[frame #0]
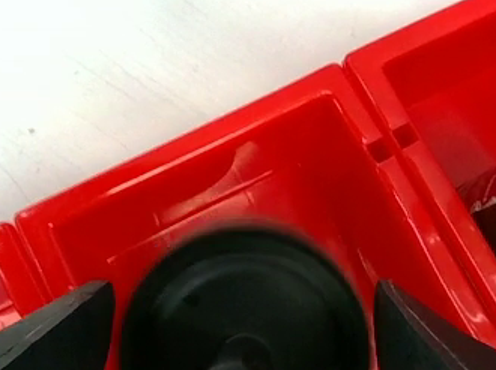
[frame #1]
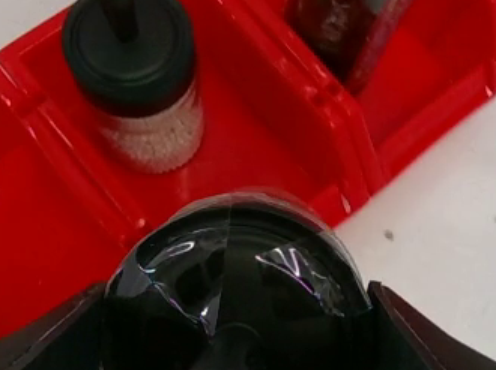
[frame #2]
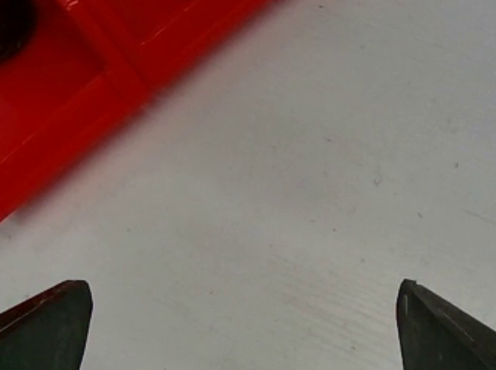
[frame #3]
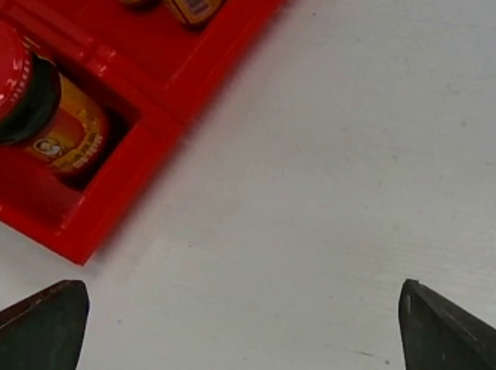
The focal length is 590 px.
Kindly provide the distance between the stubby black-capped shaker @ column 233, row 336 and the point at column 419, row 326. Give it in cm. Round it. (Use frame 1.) Around 4cm.
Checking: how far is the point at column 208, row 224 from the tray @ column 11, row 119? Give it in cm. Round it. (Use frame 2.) That's roughly 15cm.
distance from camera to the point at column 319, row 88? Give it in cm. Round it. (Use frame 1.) The point at column 319, row 88 sits about 31cm away.
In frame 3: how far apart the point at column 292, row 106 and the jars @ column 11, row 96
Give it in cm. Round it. 19cm or so.
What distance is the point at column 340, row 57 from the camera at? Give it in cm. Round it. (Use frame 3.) I'd say 42cm.
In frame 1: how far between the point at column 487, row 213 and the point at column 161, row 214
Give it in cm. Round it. About 21cm apart.
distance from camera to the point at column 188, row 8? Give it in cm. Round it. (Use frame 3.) The depth is 43cm.
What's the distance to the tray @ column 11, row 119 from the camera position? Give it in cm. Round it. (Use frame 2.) Looks like 39cm.
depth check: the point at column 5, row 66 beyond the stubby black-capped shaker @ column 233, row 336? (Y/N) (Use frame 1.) Y
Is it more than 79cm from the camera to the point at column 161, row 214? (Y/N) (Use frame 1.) N
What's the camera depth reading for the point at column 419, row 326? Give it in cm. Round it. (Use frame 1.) It's roughly 12cm from the lens.
